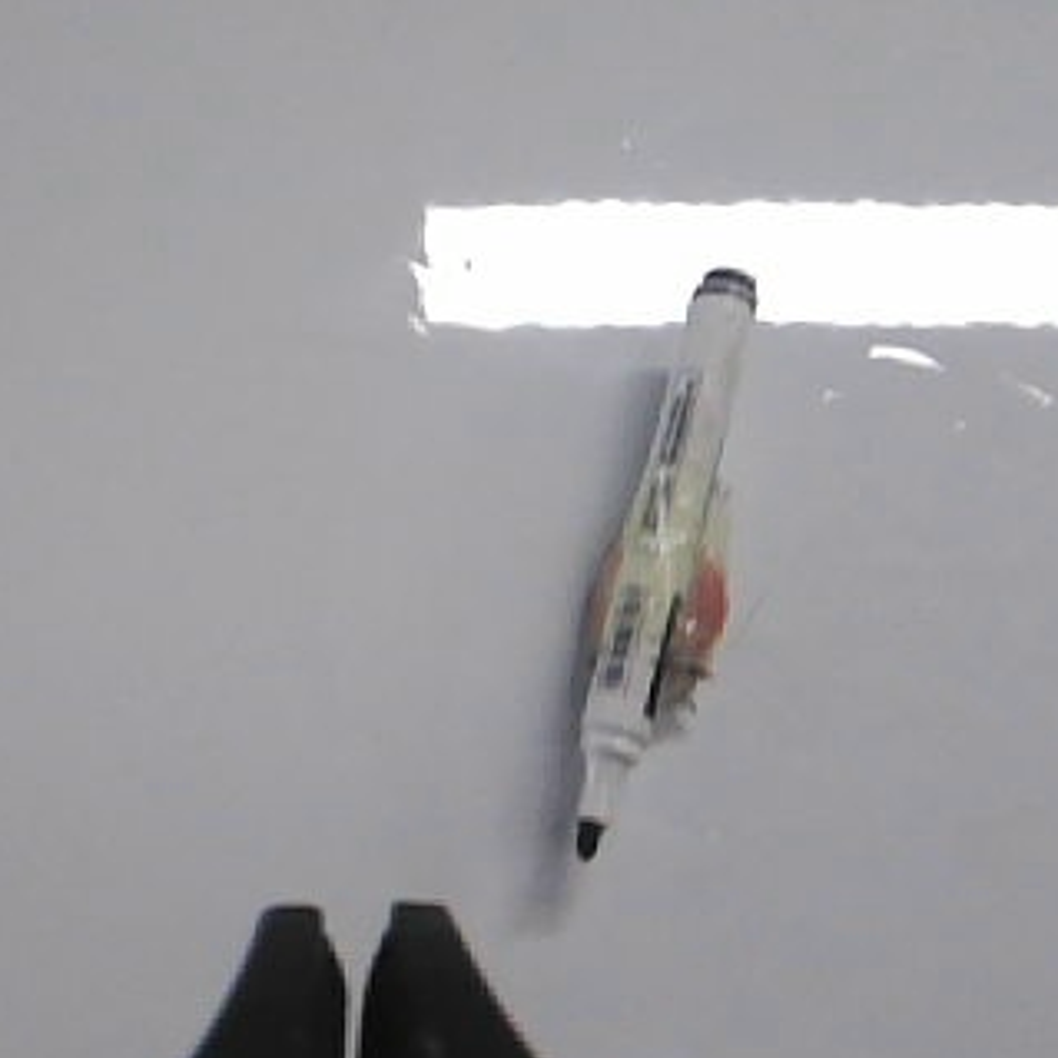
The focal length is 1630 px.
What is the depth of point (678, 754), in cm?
35.9
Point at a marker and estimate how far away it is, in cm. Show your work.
Pixel: (661, 605)
Edge pixels: (584, 858), (755, 289)
Size in pixels = √((755 − 584)² + (858 − 289)²) = 594 px
Physical size ≈ 13.3 cm
Depth = focal length × physical size ÷ size in pixels = 1630 × 13.3 ÷ 594 = 36.5 cm
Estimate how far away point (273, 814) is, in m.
0.35
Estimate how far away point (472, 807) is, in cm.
35.1
